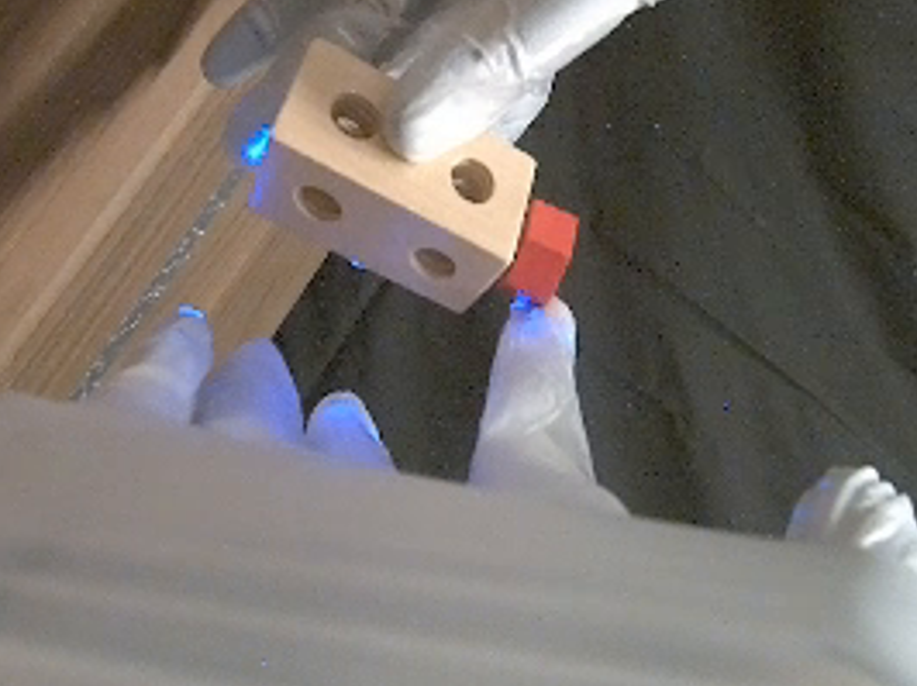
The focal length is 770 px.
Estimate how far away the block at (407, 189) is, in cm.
17.6
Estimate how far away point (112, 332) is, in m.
0.367
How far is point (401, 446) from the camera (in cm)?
64.0
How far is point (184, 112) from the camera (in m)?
0.315
